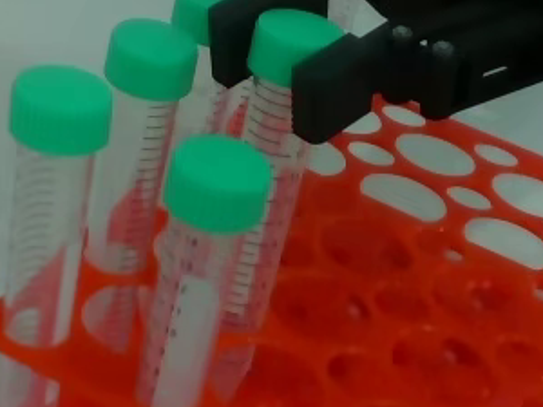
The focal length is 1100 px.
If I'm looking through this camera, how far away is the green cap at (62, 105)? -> 22.0 centimeters
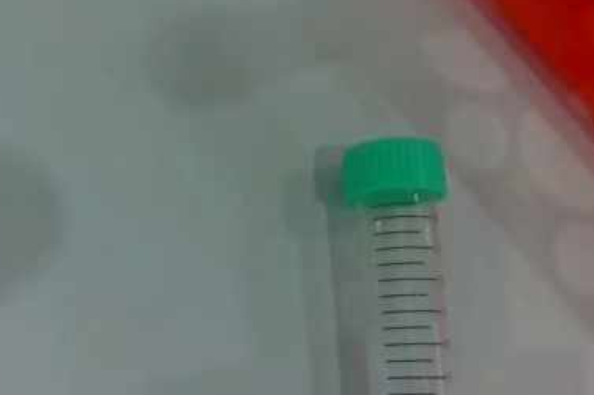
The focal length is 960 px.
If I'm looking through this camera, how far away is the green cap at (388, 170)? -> 18.4 centimeters
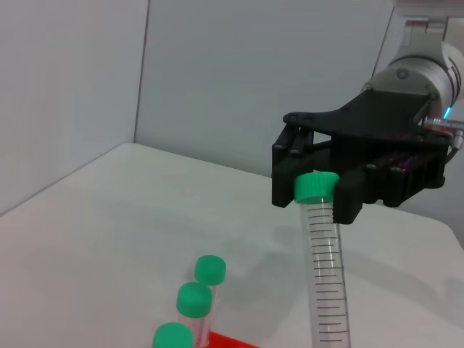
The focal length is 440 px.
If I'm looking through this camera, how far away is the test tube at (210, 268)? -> 28.9 centimeters
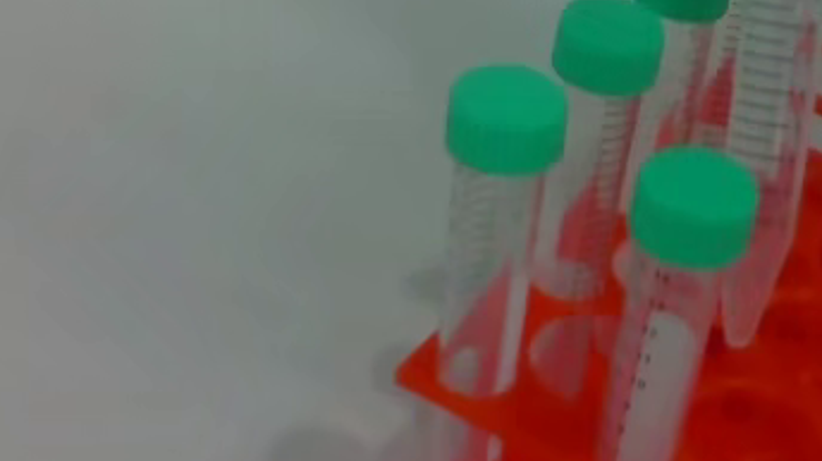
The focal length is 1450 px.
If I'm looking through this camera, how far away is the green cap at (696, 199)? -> 23.7 centimeters
